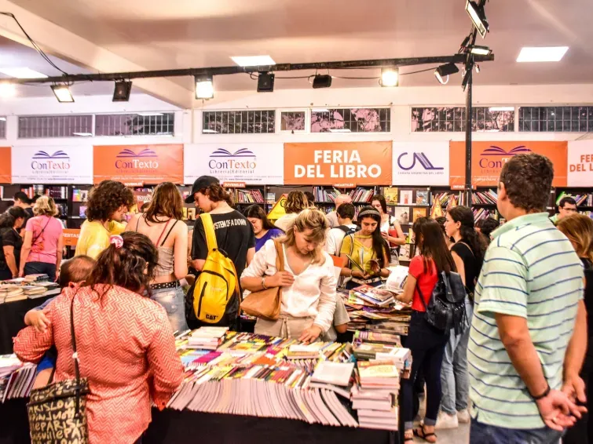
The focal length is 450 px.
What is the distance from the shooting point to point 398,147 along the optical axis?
869cm

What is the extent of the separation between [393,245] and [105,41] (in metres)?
5.51

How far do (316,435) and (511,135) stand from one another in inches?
340

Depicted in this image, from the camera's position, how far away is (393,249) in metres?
6.05

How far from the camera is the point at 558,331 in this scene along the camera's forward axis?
1526 millimetres

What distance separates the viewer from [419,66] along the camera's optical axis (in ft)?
26.2

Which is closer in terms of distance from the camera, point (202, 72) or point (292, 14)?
point (292, 14)

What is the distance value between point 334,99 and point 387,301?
22.5ft

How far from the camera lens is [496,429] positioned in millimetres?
1565

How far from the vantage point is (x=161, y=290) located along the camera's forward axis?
2.94 meters

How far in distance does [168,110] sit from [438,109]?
6000 millimetres

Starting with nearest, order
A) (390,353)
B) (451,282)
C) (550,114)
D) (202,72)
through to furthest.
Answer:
(390,353), (451,282), (202,72), (550,114)

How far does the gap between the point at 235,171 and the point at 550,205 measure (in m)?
6.27

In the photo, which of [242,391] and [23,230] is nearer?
[242,391]

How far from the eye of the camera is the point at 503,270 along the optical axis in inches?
58.3

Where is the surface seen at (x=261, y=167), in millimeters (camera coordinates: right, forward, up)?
(-723, 9233, 1121)

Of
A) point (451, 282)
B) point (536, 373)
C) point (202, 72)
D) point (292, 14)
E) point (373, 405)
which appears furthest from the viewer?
point (202, 72)

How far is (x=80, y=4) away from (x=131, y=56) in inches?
81.9

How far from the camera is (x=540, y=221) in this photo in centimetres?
153

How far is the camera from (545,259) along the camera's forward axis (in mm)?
1475

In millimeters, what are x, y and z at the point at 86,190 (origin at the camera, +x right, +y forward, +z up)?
(-4778, 10314, 723)

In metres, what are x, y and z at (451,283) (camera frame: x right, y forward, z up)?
(1.10, 3.17, -0.44)

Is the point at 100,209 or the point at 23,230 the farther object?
the point at 23,230
